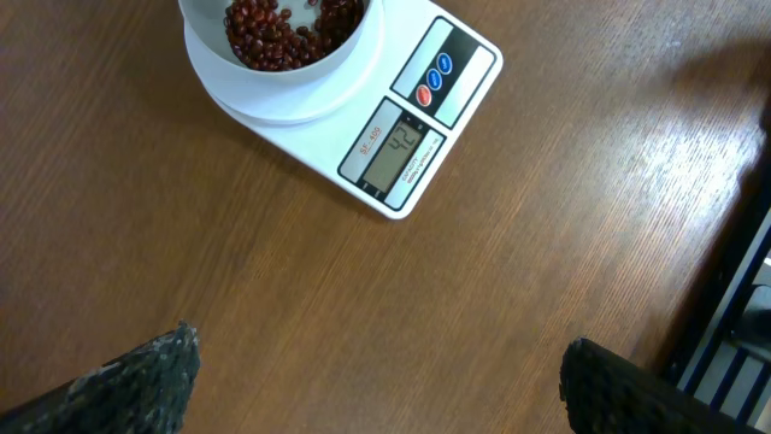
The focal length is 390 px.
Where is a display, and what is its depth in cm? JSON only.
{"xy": [402, 140], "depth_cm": 29.1}
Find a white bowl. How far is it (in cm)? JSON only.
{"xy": [207, 17], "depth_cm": 25.8}
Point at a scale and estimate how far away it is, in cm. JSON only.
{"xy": [368, 122], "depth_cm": 28.8}
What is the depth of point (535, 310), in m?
0.300
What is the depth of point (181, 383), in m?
0.088
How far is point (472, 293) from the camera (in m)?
0.302
